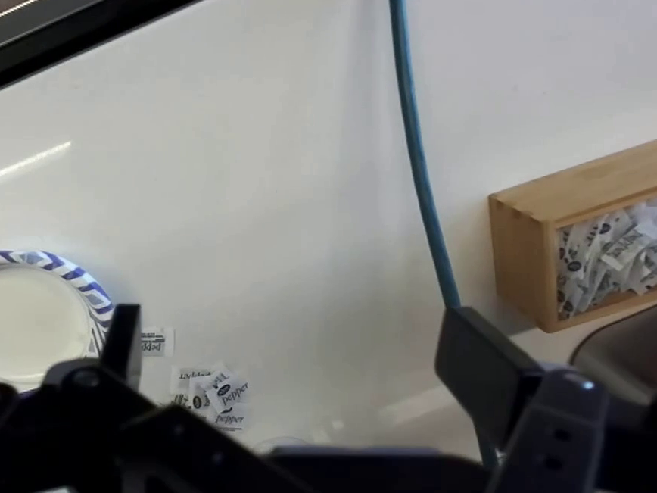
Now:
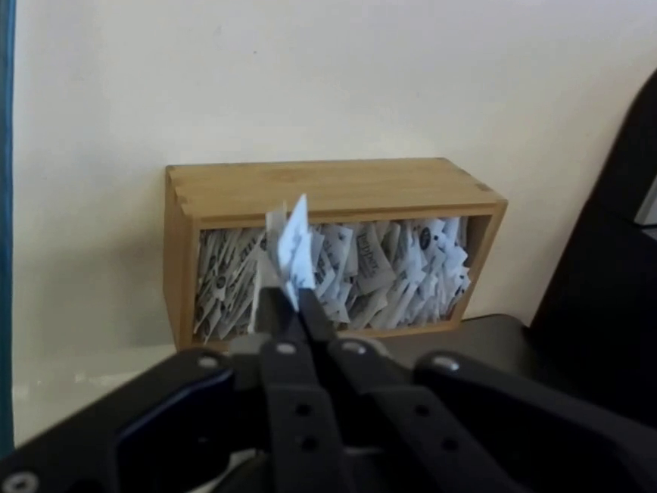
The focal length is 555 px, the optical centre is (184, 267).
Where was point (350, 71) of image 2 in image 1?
[622, 78]
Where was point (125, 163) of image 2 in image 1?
[457, 203]
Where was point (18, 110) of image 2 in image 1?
[380, 189]
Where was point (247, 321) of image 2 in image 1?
[603, 293]
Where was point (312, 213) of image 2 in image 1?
[642, 191]
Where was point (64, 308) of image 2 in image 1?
[424, 328]
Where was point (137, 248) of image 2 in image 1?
[474, 265]
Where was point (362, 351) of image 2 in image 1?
on the gripper
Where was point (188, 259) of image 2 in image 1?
[549, 254]
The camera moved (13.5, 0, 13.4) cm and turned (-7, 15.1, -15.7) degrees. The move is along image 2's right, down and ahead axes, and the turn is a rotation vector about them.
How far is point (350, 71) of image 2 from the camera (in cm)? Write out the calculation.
In image 1: (622, 78)
Lens distortion: small
Without the rotation = (622, 78) rotated by (7, -15.1, 15.7) degrees = (469, 130)
Disparity in x = 469 − 350 = 119 px
Pixels from centre = 469 − 184 = 285 px
Depth = (focal length × move right − pixels from centre × move ahead) ÷ disparity = (555 × 13.5 − 285 × 13.4) ÷ 119 = (7492.5 − 3819) ÷ 119 = 3673.5 ÷ 119 = 30.9 cm
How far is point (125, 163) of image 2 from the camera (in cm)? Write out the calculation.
In image 1: (457, 203)
Lens distortion: small
Without the rotation = (457, 203) rotated by (7, -15.1, 15.7) degrees = (312, 195)
Disparity in x = 312 − 125 = 187 px
Pixels from centre = 312 − 184 = 128 px
Depth = (focal length × move right − pixels from centre × move ahead) ÷ disparity = (555 × 13.5 − 128 × 13.4) ÷ 187 = (7492.5 − 1715.2) ÷ 187 = 5777.3 ÷ 187 = 30.9 cm
